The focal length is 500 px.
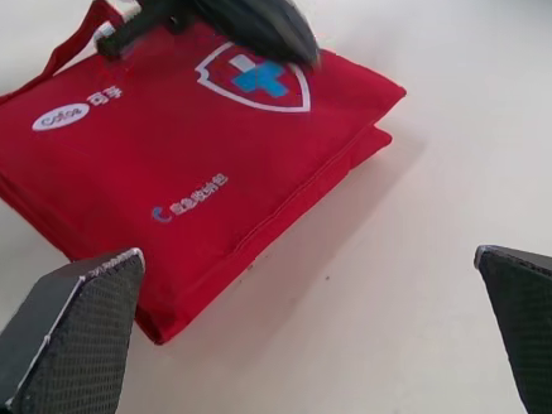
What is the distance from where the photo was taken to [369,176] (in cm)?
27.6

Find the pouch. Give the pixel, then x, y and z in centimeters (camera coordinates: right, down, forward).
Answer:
[167,174], at (-5.0, -1.5, 22.5)

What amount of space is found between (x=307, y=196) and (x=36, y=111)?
0.141 meters

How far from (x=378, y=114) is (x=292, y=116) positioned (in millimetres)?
46

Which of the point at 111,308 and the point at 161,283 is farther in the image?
the point at 161,283

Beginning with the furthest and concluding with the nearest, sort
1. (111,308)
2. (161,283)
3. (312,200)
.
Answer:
(312,200)
(161,283)
(111,308)

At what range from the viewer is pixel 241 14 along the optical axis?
24.3cm

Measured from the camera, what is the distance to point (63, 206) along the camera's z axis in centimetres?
21.2

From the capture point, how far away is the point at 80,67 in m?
0.265

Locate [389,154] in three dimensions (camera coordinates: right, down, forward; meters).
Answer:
(0.064, -0.030, 0.286)

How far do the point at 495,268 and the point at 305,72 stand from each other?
0.200 m

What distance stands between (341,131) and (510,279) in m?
0.170

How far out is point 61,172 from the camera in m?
0.221

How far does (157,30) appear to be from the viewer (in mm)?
283

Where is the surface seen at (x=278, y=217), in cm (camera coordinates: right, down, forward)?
(0.1, 0.5, 22.4)

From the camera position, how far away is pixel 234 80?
10.47 inches

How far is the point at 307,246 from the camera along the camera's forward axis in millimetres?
246
